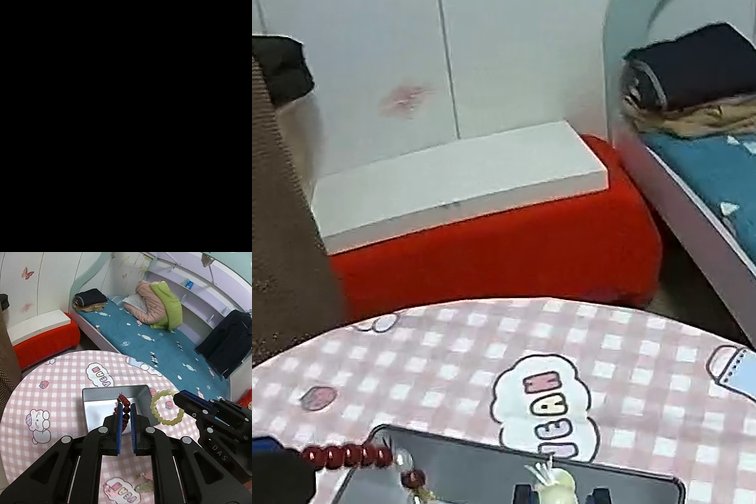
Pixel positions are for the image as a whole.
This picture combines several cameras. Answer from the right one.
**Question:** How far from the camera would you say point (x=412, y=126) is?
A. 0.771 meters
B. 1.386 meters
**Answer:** B.

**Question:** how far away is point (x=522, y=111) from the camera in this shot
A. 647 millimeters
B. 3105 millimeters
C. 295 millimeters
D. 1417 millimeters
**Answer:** D.

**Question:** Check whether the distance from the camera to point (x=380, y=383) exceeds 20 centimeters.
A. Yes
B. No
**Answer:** A.

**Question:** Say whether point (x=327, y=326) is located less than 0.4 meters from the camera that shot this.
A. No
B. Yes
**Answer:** A.

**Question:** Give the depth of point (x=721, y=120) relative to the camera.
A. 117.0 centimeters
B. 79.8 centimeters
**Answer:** A.

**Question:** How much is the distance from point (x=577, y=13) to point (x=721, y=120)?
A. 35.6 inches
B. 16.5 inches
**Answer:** B.

